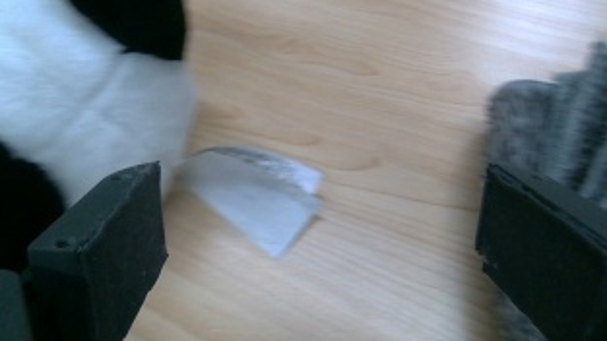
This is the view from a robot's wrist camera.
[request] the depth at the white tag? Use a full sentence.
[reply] Along the camera's viewing axis, the white tag is 216 millimeters out.
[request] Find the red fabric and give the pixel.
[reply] I don't see any red fabric in this image.
